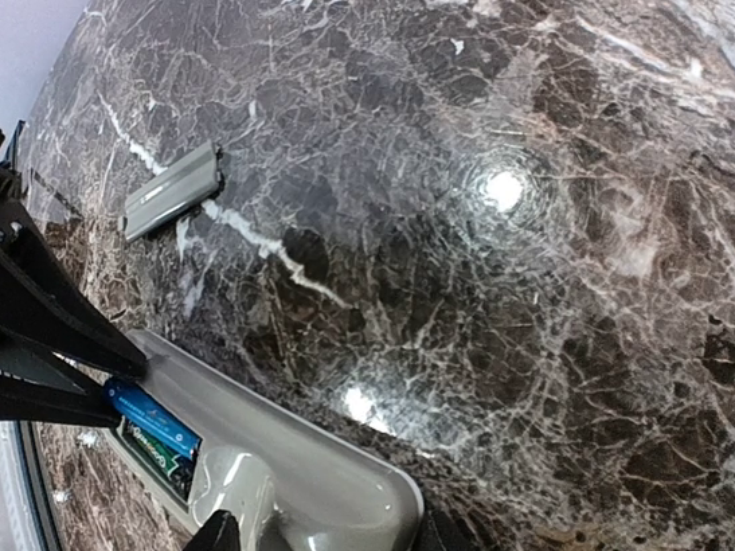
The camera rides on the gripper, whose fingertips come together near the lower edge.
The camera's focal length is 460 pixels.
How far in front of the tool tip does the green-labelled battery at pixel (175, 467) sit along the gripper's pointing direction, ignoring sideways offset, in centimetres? 2.9 cm.
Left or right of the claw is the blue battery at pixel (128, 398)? Left.
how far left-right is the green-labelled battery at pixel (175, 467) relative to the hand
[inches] Left: 1.8 in.
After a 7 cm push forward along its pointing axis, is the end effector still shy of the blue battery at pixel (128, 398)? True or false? False.
